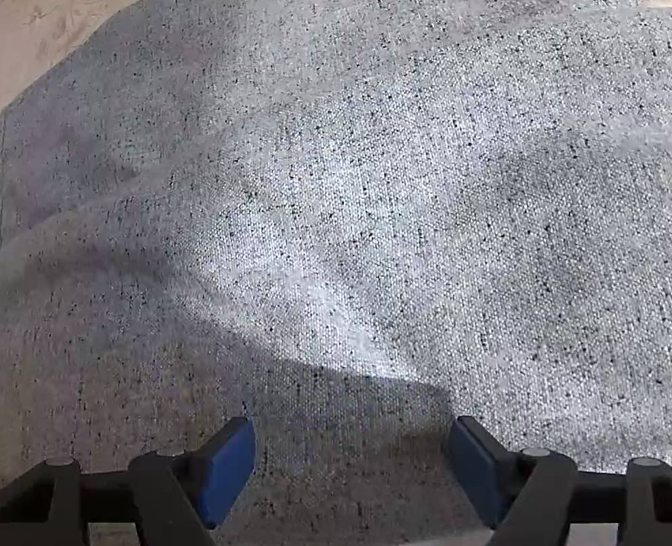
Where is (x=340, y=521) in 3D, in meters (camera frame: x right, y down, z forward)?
(0.001, 0.082, 0.153)

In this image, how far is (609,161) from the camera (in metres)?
0.15

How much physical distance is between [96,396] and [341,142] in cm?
15.5

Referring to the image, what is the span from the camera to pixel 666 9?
0.523 feet

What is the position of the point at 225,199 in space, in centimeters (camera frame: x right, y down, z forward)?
(-4.7, -3.2, 21.1)

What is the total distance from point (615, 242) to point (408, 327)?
0.252 feet

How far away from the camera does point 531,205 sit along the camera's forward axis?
0.540ft

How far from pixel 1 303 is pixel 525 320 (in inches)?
11.96

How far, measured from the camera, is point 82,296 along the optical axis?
23.1 centimetres

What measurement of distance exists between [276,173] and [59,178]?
0.18m

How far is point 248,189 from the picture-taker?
0.21 meters

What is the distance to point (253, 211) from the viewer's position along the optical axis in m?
0.21

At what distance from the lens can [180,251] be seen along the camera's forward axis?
0.694ft

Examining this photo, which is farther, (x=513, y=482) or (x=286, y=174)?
(x=286, y=174)

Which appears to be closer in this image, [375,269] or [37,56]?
[375,269]

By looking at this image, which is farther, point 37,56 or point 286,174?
point 37,56

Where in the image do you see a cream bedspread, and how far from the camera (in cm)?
(28, 23), 48.4 cm

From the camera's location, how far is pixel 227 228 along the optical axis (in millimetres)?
208
